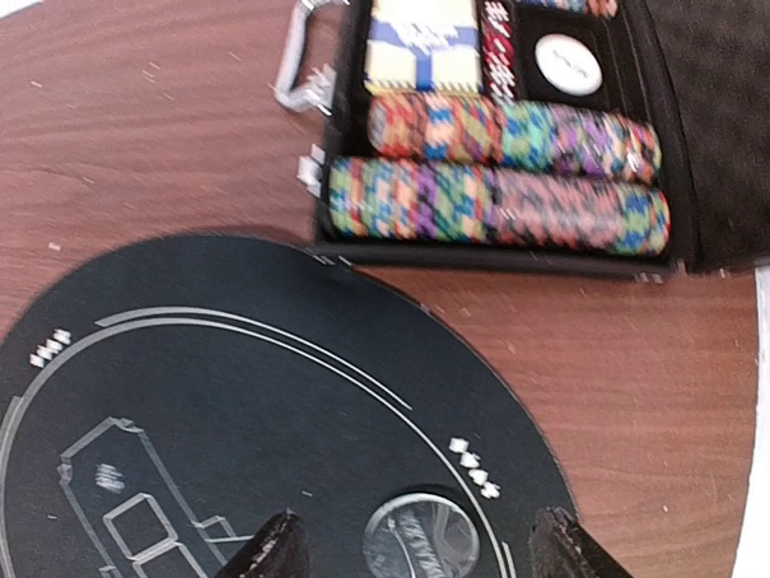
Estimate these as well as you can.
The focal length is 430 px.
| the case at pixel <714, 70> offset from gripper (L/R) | 186 mm right |
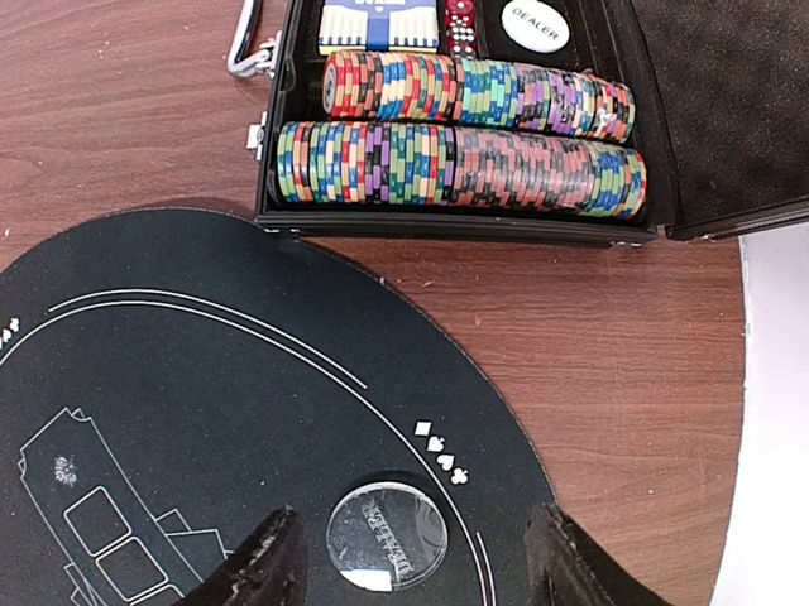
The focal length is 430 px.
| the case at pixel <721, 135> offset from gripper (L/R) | 163 mm right |
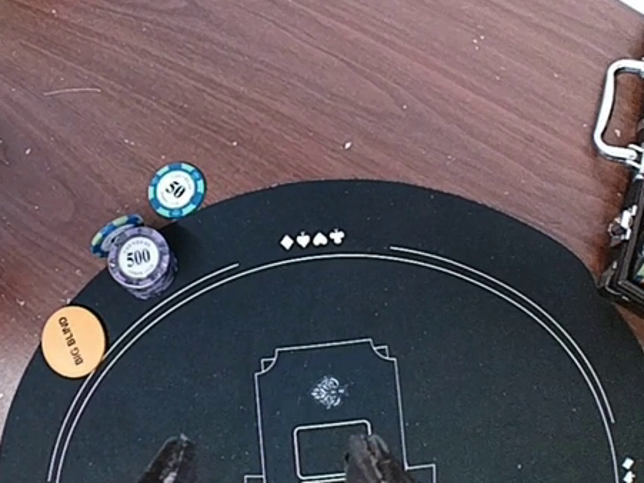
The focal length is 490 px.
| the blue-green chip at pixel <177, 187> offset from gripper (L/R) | 63 mm left |
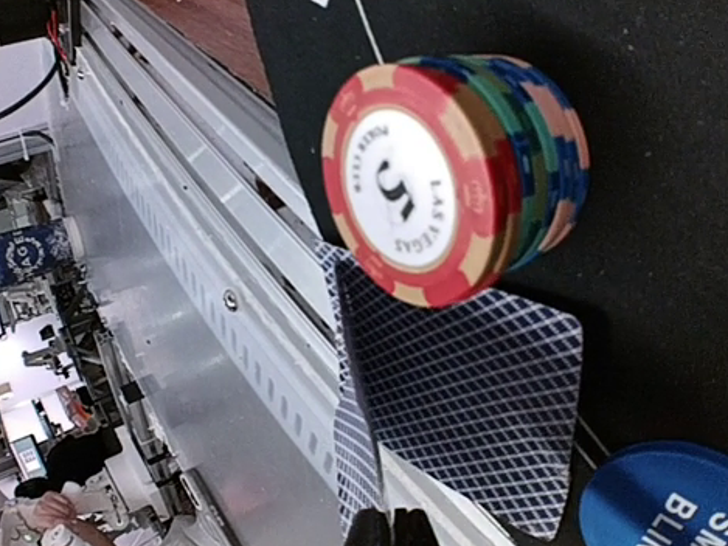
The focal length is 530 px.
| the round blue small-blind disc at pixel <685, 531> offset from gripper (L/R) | 57 mm right |
